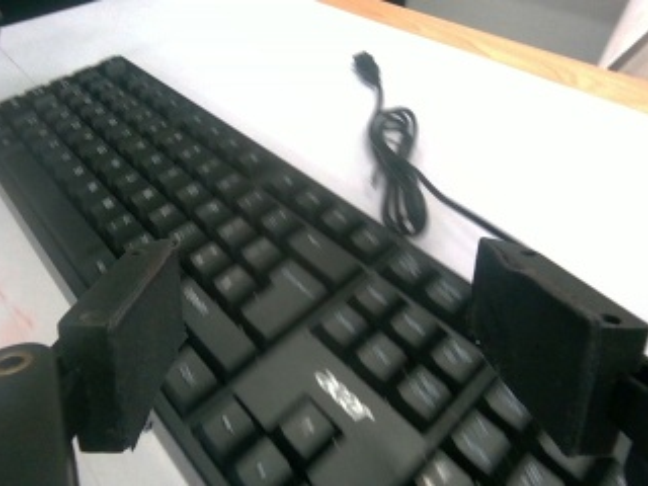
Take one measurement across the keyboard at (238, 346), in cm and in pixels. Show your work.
Actual span ≈ 12.3 cm
Opposite edges: (159, 413), (382, 226)
Span in pixels = sqrt((382 - 159)^2 + (413 - 226)^2) = 291 px
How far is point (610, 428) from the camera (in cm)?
7.0
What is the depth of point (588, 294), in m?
0.074
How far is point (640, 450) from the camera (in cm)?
6.5
